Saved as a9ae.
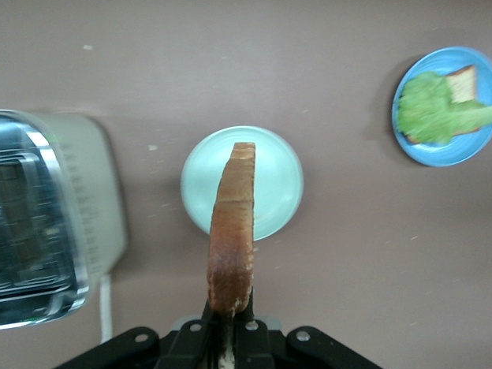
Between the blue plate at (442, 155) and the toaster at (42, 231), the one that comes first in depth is the toaster.
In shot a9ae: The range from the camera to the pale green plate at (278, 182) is 53 cm.
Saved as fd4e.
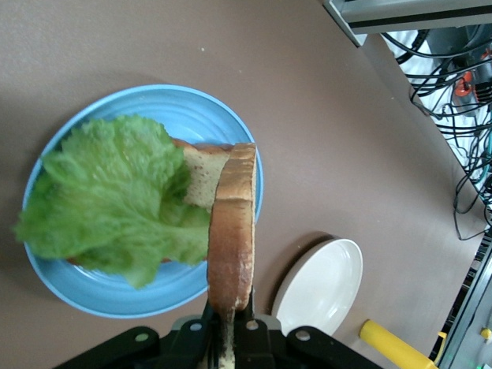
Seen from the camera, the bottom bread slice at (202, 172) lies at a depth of 27 cm.
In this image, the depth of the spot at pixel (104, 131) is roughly 21 cm.
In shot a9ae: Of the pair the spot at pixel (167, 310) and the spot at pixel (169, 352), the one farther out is the spot at pixel (167, 310).
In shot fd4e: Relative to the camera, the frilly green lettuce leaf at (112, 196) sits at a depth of 21 cm.
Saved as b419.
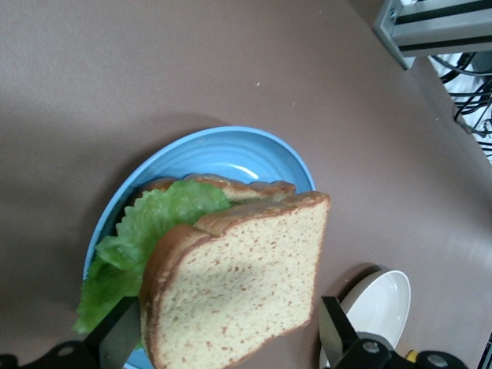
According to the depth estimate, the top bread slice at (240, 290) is 17 cm from the camera.
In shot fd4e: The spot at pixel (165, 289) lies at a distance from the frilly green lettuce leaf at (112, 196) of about 12 cm.
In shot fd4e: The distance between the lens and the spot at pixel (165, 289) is 29 cm.
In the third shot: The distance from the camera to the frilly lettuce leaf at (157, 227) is 18 cm.
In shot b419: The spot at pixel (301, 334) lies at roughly 37 cm from the camera.
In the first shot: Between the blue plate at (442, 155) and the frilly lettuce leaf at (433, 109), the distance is 10 cm.
